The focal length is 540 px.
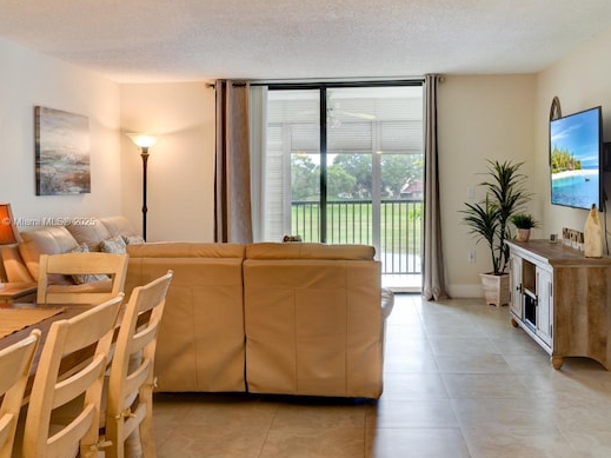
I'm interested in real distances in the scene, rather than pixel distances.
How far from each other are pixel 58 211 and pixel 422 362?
11.8 ft

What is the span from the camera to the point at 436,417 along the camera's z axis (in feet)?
9.60

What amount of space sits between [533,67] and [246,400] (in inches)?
177

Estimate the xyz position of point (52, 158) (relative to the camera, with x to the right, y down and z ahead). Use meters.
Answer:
(-2.30, -0.64, 5.00)

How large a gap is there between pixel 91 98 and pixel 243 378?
396cm

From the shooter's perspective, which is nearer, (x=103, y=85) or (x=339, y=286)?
(x=339, y=286)

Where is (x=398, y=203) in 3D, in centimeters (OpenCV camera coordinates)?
(113, -32, 655)

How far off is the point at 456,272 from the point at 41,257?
459 cm

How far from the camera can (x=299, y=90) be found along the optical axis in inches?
250

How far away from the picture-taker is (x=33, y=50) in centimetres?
479

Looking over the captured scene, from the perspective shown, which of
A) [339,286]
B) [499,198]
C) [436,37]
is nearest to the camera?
[339,286]

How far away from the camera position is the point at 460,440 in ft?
8.69

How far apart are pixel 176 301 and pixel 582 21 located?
11.6 ft

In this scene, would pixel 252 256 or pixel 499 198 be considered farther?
pixel 499 198

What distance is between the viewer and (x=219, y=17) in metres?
3.90

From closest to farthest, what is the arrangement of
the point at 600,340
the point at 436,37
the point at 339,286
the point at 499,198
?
the point at 339,286 < the point at 600,340 < the point at 436,37 < the point at 499,198

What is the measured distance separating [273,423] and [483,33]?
3.36 m

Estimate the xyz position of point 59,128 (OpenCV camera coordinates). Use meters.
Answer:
(-2.28, -0.93, 5.11)

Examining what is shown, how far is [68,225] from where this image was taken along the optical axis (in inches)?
196

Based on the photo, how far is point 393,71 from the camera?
568cm

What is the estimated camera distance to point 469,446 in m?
2.58

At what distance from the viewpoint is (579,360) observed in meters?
3.86

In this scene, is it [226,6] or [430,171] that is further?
[430,171]
